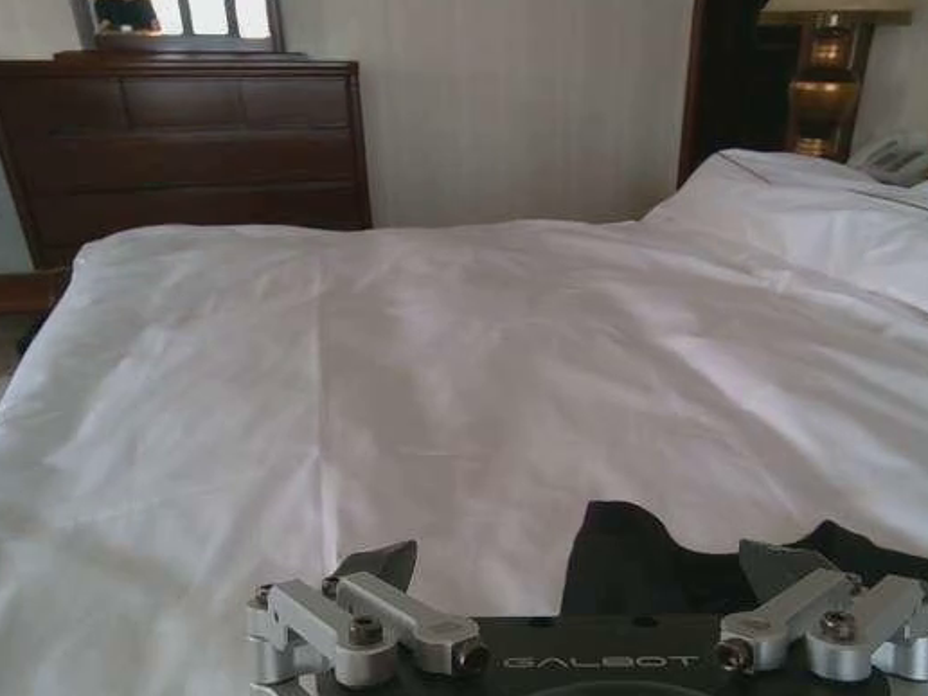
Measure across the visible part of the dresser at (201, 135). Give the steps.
Physical size: about 113.8 cm
Endpoints: (2, 161), (360, 116)
Size in pixels = sqrt((360 - 2)^2 + (161 - 116)^2) = 361 px
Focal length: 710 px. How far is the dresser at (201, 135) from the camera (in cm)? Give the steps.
Depth = focal length * physical size / size in pixels = 710 * 113.8 / 361 = 223.8 cm
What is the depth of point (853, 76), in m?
2.12
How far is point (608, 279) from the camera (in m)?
1.01
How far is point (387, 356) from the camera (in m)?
0.73
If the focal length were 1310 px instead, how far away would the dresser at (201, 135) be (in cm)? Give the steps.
Depth = focal length * physical size / size in pixels = 1310 * 113.8 / 361 = 413.0 cm
